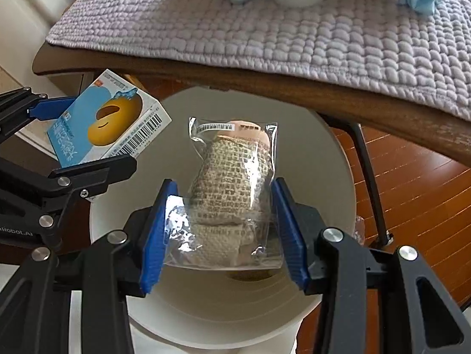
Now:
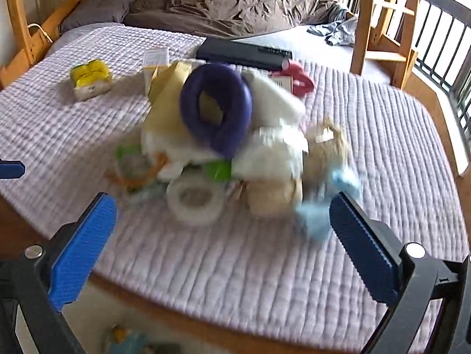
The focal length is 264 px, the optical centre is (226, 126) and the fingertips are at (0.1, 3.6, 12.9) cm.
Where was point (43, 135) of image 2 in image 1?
out of view
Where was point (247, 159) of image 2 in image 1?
out of view
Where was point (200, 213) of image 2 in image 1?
out of view
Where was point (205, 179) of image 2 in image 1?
out of view
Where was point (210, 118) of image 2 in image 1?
out of view
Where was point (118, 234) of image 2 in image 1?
[226, 29]
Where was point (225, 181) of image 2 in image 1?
out of view
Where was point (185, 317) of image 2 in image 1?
[311, 81]
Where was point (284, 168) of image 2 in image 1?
out of view
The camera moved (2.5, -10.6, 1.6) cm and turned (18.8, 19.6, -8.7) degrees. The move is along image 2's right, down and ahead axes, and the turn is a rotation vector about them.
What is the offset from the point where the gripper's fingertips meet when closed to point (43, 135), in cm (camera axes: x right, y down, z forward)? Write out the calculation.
Match in image 1: out of view, so can't triangulate
Depth ~ 26.7 cm
Right of the camera ~ -22.5 cm
Down from the camera ~ 1.1 cm
From the fingertips = (right, down, depth) - fingertips = (-22.5, 1.1, 26.7) - (0.1, 3.6, 12.9) = (-22.6, -2.5, 13.8) cm
If I closed now, would that point be between the fingertips? no
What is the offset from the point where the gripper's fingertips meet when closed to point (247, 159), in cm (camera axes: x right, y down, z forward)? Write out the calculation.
Match in image 1: out of view, so can't triangulate
Depth ~ 20.4 cm
Right of the camera = (x - centre x) * depth / focal length = (247 - 226) * 20.4 / 264 = 1.6 cm
Down from the camera = (y - centre y) * depth / focal length = (159 - 126) * 20.4 / 264 = 2.5 cm
From the fingertips = (right, down, depth) - fingertips = (1.6, 2.5, 20.4) - (0.1, 3.6, 12.9) = (1.5, -1.1, 7.5) cm
If I closed now, would that point be between the fingertips? no
